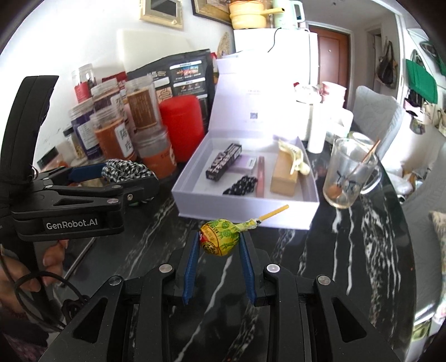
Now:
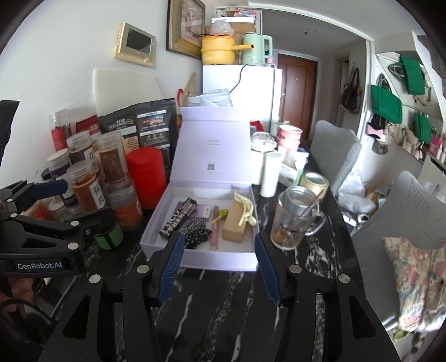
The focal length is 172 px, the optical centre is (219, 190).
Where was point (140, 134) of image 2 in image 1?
[173, 85]
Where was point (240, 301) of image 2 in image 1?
[291, 267]
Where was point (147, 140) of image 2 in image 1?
[182, 90]
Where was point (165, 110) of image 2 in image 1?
[200, 61]
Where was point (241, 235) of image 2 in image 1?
[293, 187]
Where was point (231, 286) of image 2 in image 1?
[280, 246]
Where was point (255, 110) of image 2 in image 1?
[294, 72]
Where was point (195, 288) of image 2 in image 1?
[236, 246]
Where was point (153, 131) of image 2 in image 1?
[188, 82]
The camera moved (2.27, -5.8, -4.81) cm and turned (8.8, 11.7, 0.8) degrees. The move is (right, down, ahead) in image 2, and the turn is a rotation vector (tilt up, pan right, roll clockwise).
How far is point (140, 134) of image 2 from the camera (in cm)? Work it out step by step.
Match in image 1: (173, 85)
Lens distortion: too large to triangulate
Estimated depth ≈ 43.8 cm
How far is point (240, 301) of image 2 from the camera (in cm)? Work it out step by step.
Match in image 1: (291, 267)
Lens distortion: too large to triangulate
Estimated depth ≈ 25.2 cm
